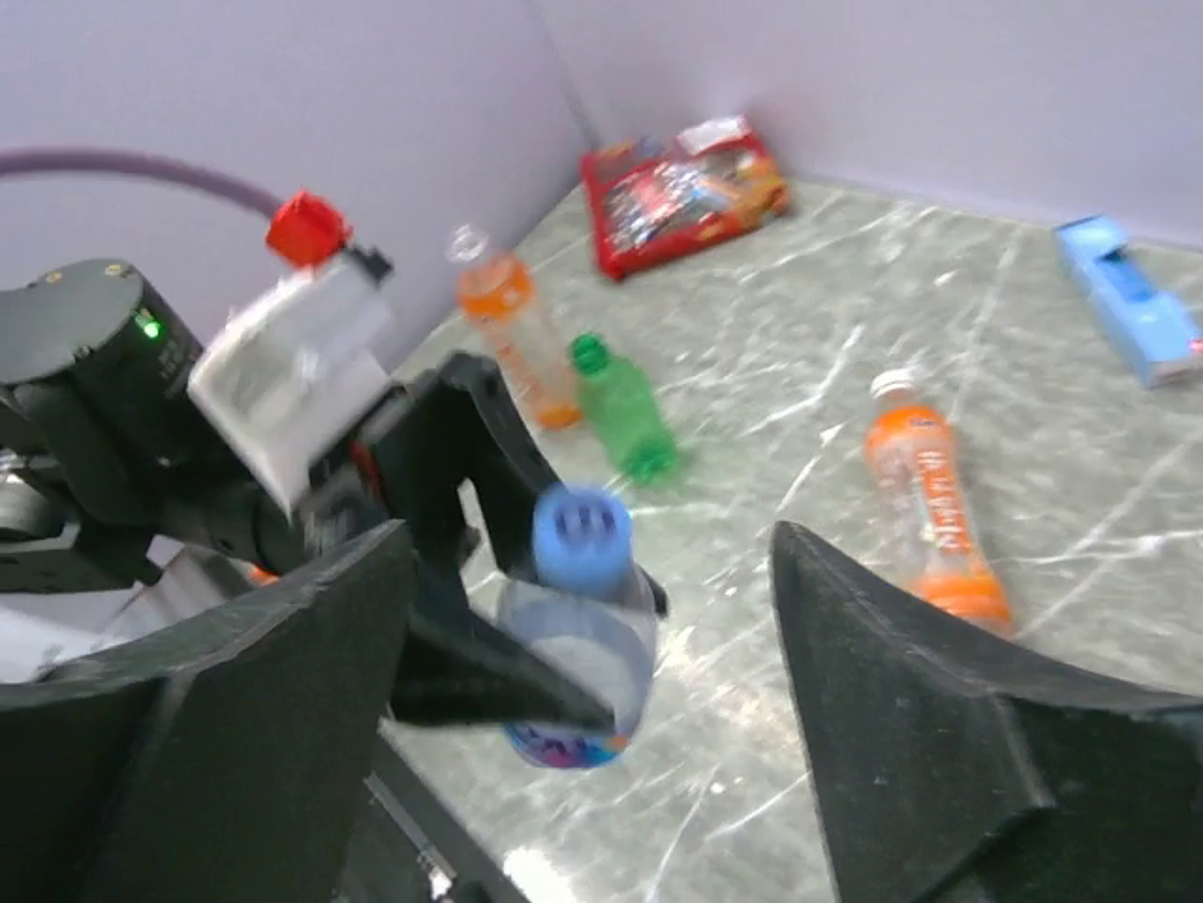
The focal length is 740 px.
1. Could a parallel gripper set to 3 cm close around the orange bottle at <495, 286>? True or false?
False
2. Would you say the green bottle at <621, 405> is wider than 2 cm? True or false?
True
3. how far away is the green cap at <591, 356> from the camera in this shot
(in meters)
About 0.55 m.
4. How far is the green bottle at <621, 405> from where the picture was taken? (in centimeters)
Looks like 58 cm.
